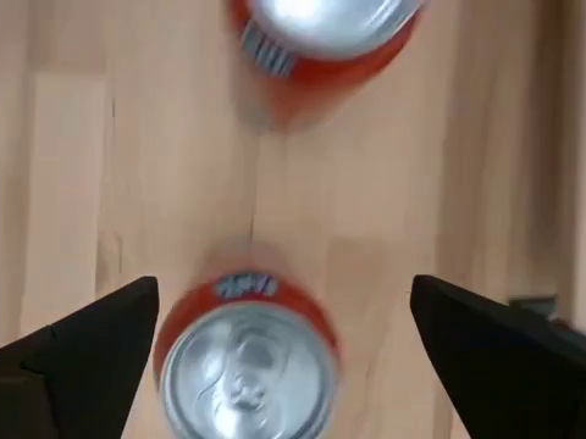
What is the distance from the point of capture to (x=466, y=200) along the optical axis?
0.812 feet

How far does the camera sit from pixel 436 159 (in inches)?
9.56

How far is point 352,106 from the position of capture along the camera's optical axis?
9.22 inches

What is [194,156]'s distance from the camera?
0.226 m

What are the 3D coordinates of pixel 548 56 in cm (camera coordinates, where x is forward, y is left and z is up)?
(24.5, -14.7, 9.5)

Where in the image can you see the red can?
(249, 365)

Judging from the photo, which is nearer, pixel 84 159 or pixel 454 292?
pixel 454 292

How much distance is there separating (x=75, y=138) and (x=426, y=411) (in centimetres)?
27.1

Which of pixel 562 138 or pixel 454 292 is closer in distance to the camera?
pixel 454 292

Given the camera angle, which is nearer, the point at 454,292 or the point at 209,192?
the point at 454,292

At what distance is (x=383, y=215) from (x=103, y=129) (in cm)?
17.1

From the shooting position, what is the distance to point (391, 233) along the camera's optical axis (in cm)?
24.4

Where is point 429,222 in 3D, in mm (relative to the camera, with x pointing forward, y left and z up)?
(246, -80, -2)

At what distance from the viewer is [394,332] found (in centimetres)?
25.0

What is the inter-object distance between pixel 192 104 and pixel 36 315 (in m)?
0.156

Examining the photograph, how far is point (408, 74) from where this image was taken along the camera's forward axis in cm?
23.6

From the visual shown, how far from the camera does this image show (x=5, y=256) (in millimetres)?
217

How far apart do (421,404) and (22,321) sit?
251mm
